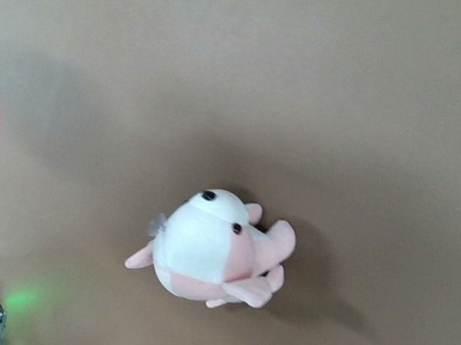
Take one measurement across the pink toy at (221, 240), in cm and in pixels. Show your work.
Physical span ≈ 10.7 cm
Opposite edges: (189, 297), (243, 204)
Span in the image = √((243 − 189)² + (297 − 204)²) = 108 px
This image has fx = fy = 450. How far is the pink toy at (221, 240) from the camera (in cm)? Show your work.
Distance from the camera = focal length × physical span / span in the image = 450 × 10.7 / 108 = 44.6 cm
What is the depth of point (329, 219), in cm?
50.5
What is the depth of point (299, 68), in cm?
50.7
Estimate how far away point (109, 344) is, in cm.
74.4
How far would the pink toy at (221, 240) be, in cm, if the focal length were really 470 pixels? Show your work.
Distance from the camera = focal length × physical span / span in the image = 470 × 10.7 / 108 = 46.6 cm
